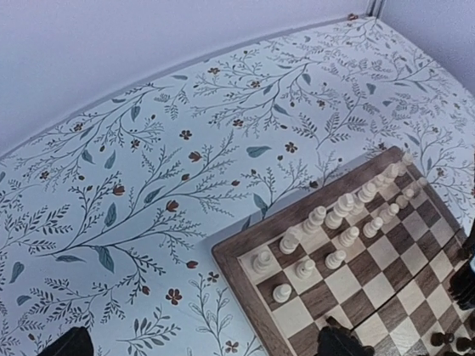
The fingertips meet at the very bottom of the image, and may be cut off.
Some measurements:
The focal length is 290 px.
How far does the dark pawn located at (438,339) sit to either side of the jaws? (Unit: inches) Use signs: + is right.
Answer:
9.5
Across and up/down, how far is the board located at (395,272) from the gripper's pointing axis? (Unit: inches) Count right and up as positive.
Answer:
[8.0, -3.6]
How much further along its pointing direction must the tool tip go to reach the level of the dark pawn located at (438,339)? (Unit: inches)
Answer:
2.4
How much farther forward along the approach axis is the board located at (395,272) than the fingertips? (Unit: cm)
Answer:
13.4
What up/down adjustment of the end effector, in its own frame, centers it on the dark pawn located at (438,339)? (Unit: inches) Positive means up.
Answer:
-5.1
